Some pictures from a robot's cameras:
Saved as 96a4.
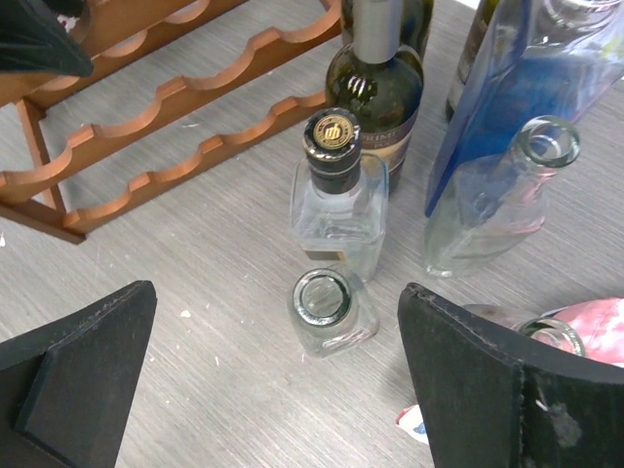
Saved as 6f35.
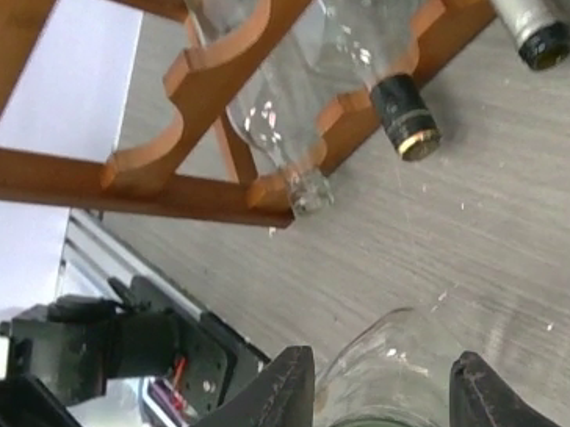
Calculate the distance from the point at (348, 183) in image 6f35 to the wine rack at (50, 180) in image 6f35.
7.7 in
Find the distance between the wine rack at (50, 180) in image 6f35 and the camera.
17.2 in
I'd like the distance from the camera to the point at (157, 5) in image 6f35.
23.5 in
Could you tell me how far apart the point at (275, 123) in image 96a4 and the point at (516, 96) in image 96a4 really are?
12.1 in
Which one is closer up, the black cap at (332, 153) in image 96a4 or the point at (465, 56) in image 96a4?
the black cap at (332, 153) in image 96a4
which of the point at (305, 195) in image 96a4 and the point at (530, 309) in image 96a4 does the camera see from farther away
the point at (530, 309) in image 96a4
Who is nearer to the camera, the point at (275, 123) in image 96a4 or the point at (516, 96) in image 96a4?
the point at (516, 96) in image 96a4
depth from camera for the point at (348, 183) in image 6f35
19.5 in
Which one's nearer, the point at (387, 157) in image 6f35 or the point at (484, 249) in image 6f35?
the point at (484, 249) in image 6f35
